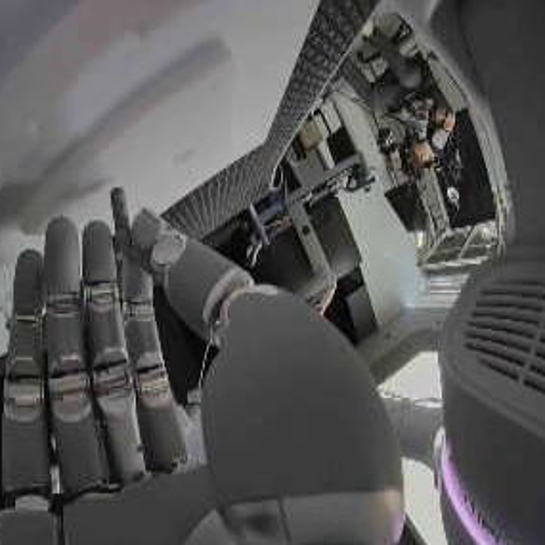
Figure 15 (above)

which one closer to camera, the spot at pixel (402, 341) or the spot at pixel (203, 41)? The spot at pixel (203, 41) is in front.
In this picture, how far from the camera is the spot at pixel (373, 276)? About 379 centimeters from the camera.
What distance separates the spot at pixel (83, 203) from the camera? 11 centimeters, roughly.
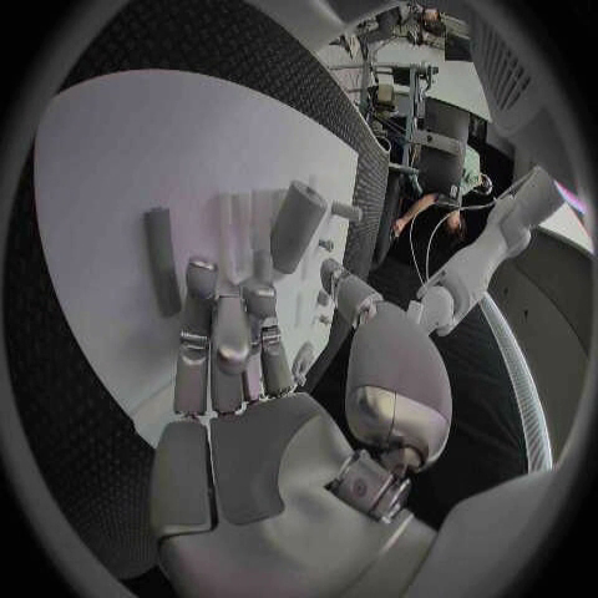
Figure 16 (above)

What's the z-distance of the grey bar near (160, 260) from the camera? 8 centimeters, roughly.
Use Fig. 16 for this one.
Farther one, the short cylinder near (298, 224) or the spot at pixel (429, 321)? It's the spot at pixel (429, 321).
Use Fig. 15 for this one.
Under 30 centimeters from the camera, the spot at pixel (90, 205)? Yes
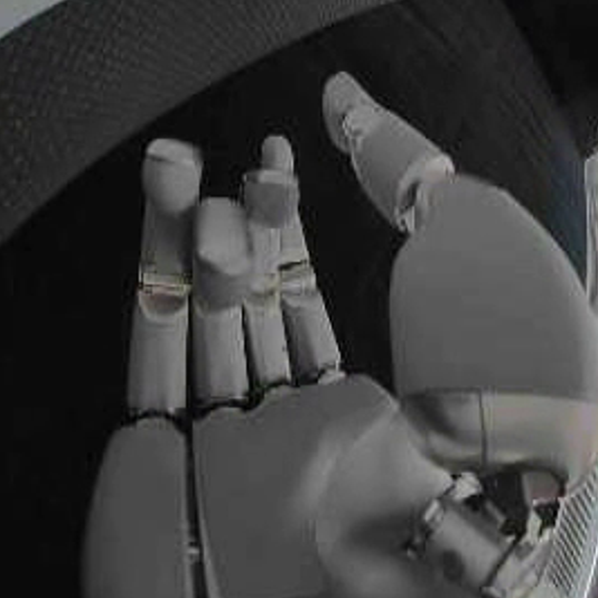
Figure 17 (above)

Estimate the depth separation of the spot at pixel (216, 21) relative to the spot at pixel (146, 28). Roughly 5 centimeters farther from the camera.
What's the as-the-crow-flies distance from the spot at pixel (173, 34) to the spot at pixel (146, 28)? Looks like 3 centimeters.
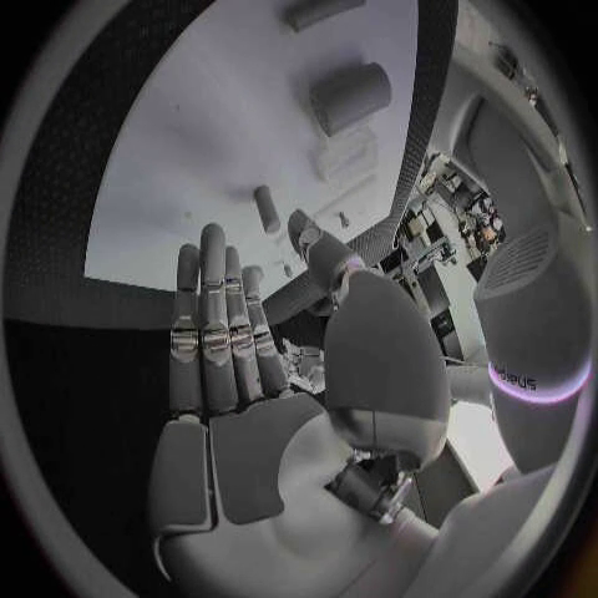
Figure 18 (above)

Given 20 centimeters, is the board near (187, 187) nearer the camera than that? Yes
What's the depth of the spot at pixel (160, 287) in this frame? That's 20 centimeters.
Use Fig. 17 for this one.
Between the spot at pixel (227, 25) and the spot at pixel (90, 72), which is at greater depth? Probably the spot at pixel (227, 25).
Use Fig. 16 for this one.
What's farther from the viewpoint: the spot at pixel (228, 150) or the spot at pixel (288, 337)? The spot at pixel (288, 337), it's more distant.
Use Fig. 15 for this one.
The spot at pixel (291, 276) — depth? It's about 137 centimeters away.
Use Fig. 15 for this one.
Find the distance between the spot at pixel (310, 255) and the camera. The depth is 134 centimeters.
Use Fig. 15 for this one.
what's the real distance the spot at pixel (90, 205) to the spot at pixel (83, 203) Around 1 centimeter, point to point.
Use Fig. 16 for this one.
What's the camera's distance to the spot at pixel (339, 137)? Looks like 20 centimeters.
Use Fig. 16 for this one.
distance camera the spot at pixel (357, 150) That's 27 centimeters.
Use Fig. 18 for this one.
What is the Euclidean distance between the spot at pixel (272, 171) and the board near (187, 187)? Around 8 centimeters, point to point.
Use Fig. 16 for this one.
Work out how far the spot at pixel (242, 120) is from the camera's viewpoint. About 9 centimeters from the camera.
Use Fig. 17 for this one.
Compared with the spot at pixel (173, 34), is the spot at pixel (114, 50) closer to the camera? Yes
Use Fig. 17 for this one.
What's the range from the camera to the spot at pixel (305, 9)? 29 centimeters or so.
